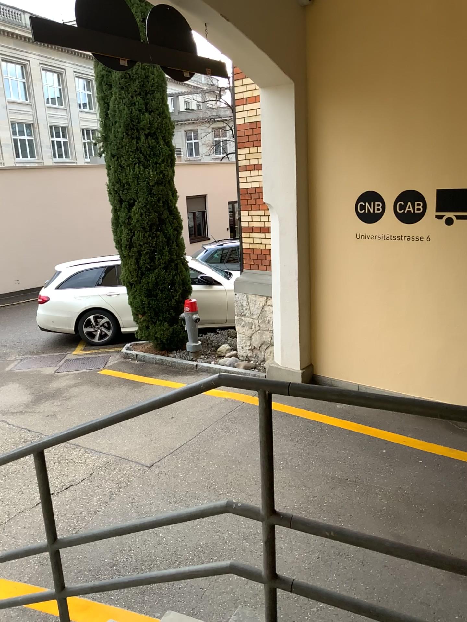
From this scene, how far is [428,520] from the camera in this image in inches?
145

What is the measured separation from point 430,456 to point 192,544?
2230mm

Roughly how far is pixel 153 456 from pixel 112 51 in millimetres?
3390

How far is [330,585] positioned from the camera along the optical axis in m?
3.09

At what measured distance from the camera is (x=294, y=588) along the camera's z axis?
1627mm

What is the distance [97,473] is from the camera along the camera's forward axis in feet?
14.9

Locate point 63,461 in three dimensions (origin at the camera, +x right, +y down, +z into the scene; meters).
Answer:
(-1.58, 1.47, 4.82)

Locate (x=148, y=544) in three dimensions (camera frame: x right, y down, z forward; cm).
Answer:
(-58, 166, 356)

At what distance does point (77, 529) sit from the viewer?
12.6ft

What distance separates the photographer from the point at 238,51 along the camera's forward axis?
468cm

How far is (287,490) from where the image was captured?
409cm

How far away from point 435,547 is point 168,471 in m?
2.16

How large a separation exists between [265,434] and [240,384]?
18cm

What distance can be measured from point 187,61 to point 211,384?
3.46 metres

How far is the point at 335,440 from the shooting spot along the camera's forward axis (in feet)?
15.9

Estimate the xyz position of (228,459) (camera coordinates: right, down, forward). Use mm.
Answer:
(-34, 1367, 4543)

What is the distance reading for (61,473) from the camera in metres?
4.58

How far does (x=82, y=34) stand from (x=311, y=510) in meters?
3.75
